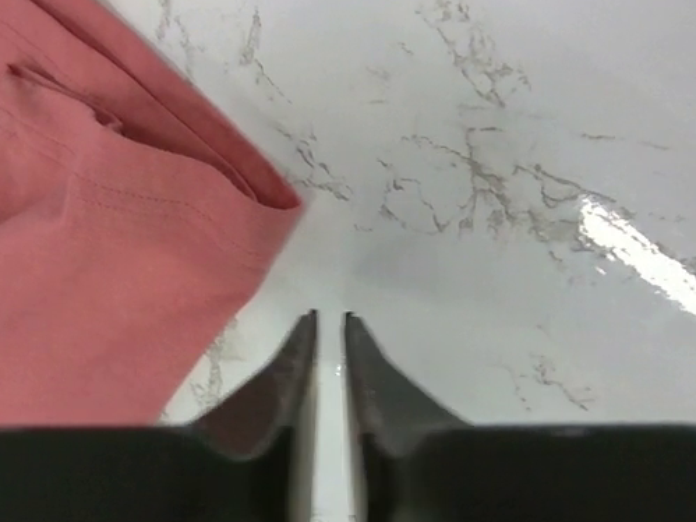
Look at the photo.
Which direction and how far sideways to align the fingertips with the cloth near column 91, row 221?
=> For the cloth near column 91, row 221: 7.6 cm to the left.
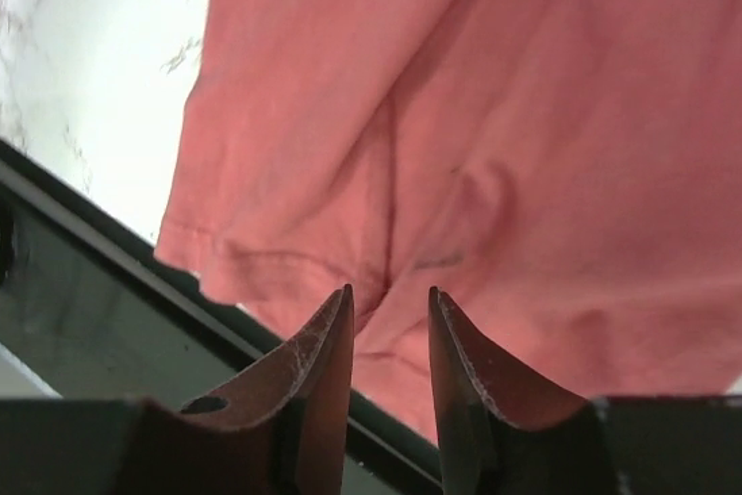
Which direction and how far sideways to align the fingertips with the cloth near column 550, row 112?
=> For the cloth near column 550, row 112: 5.4 cm to the right.
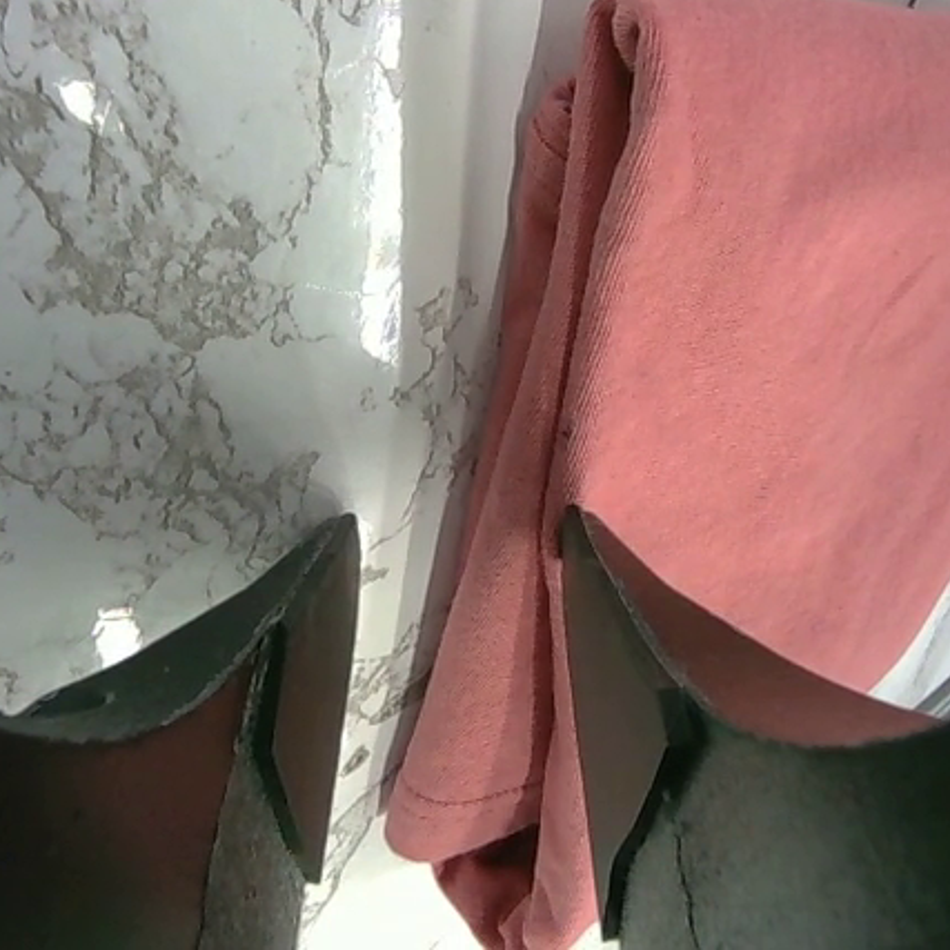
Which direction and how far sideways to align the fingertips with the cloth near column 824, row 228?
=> For the cloth near column 824, row 228: 6.7 cm to the right.
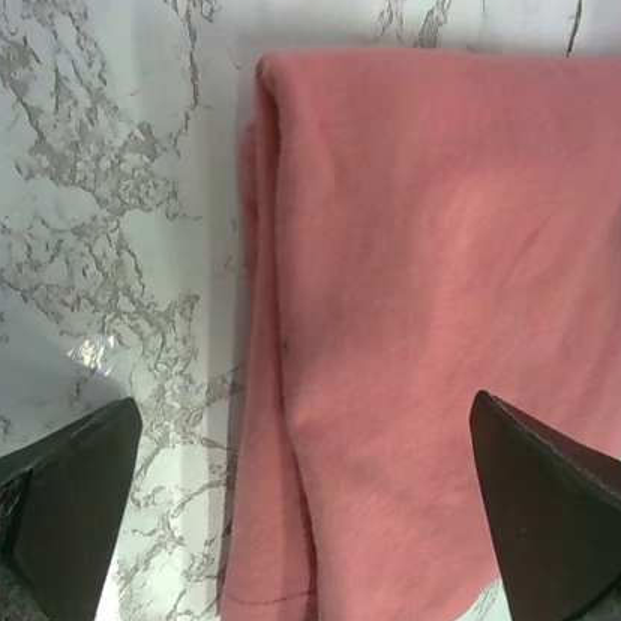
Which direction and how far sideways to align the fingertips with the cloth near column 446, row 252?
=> For the cloth near column 446, row 252: 4.1 cm to the right.
